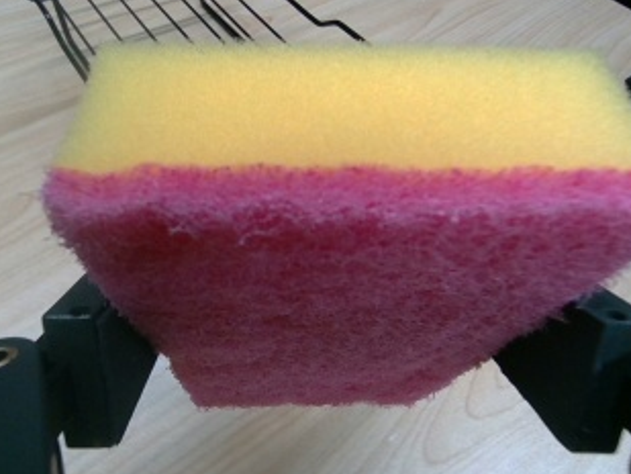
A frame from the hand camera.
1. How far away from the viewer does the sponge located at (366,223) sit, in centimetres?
Along the camera's viewing axis, the sponge located at (366,223) is 3.9 cm out.
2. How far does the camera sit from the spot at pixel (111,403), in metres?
The camera is separated from the spot at pixel (111,403) by 0.070 m.
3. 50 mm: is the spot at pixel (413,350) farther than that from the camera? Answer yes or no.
yes
